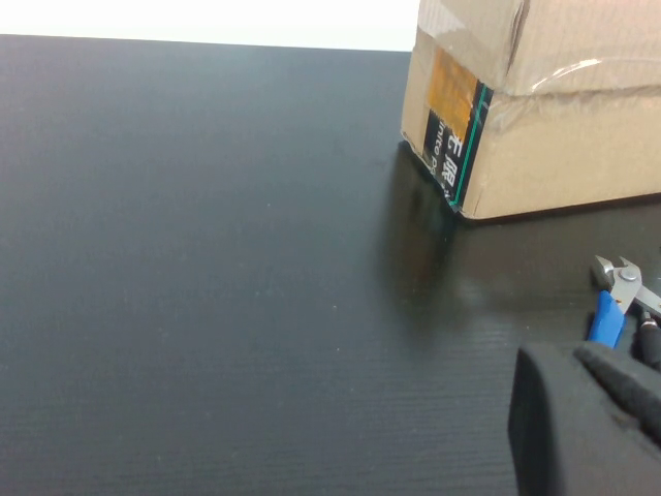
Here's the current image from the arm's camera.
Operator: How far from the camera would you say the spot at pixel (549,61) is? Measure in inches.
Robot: Approx. 12.1 inches.
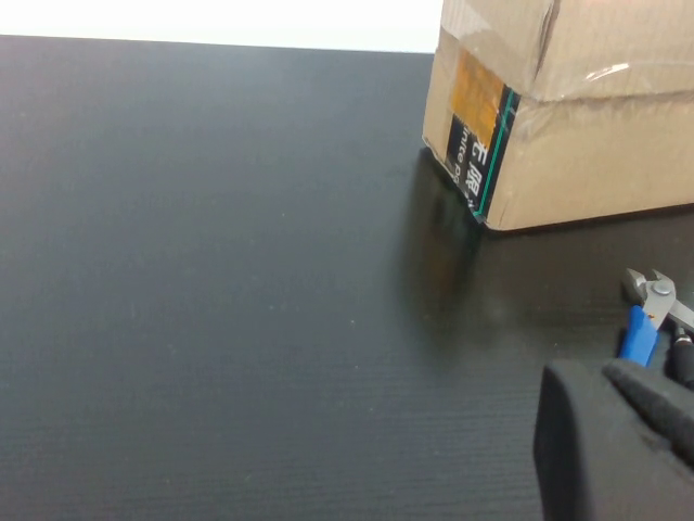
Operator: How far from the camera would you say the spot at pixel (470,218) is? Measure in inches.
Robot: Approx. 15.6 inches.
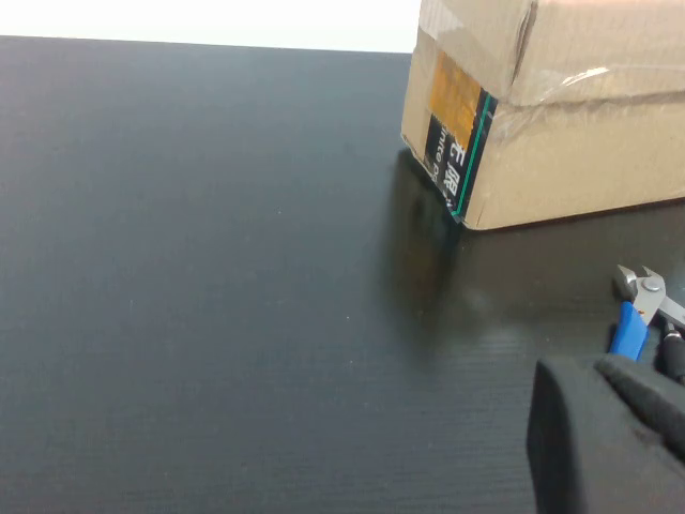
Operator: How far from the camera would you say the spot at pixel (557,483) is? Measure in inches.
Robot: Approx. 3.8 inches.
